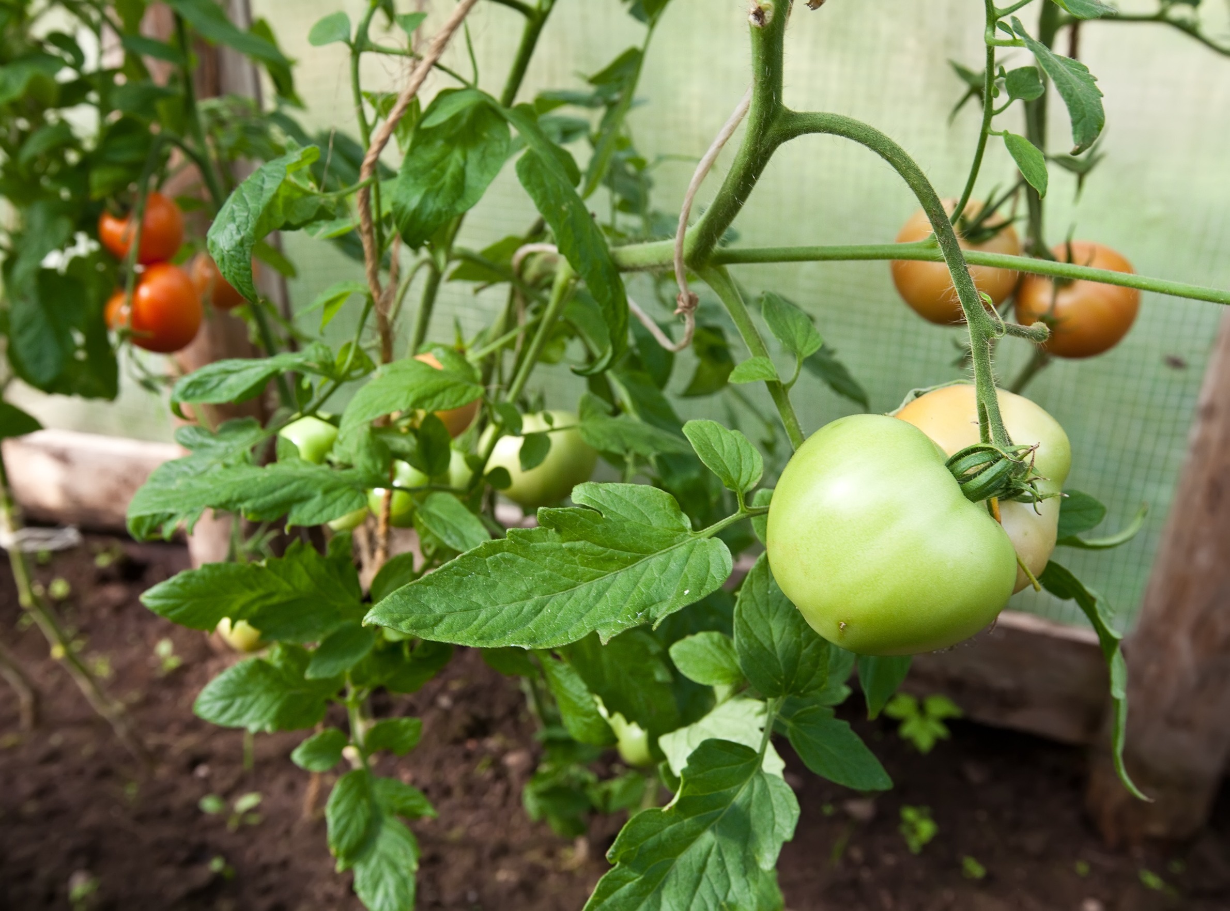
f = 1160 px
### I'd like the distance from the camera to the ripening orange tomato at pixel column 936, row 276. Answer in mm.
599 mm.

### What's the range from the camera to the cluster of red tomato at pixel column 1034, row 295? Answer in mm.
636 mm.

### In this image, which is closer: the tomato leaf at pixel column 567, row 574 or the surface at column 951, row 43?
The tomato leaf at pixel column 567, row 574.

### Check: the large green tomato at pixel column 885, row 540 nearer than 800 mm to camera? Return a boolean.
True

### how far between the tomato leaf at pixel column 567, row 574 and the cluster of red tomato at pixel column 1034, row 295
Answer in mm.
389 mm.

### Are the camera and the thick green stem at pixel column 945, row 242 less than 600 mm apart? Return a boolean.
True

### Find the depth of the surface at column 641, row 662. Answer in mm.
484 mm.

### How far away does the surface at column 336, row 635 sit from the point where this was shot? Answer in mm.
485 mm.

